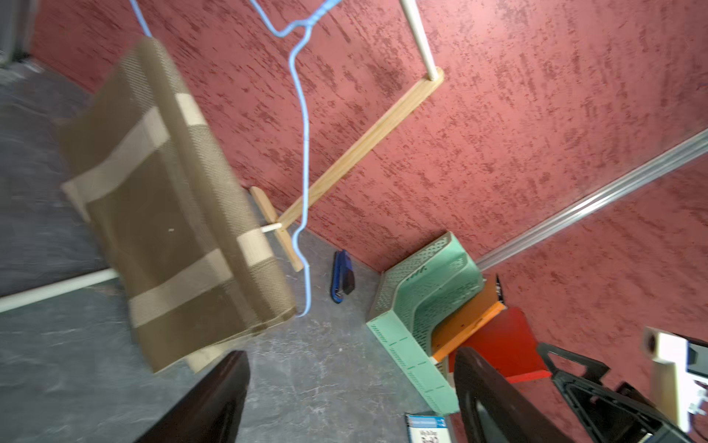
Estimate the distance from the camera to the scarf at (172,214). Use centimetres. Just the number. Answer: 26
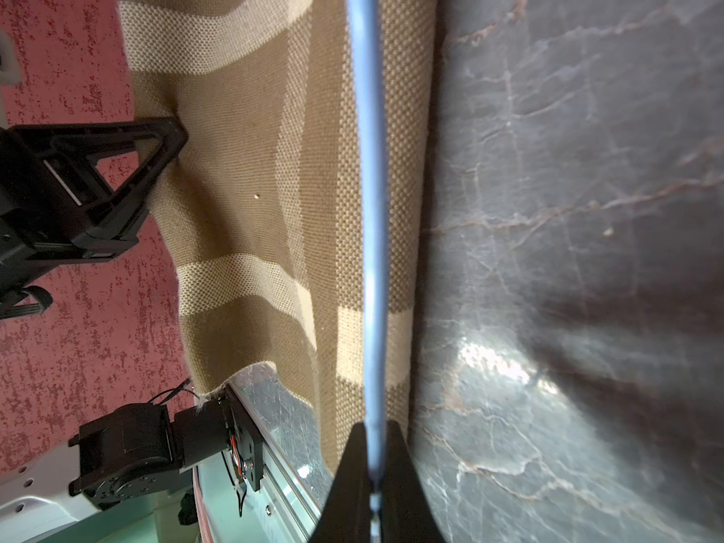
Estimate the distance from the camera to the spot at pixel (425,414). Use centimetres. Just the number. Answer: 14
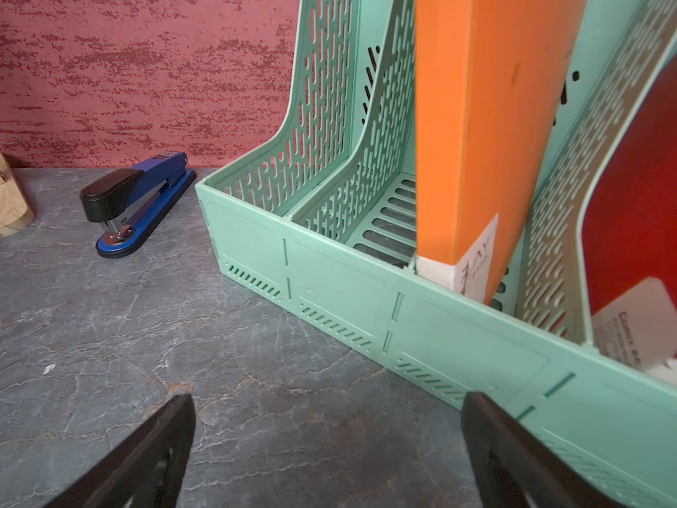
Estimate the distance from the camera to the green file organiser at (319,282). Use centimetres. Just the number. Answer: 19
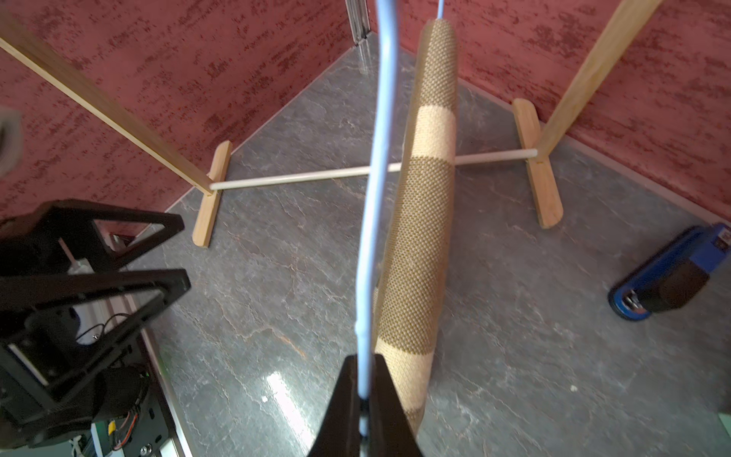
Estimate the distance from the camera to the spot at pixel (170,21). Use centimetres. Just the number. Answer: 42
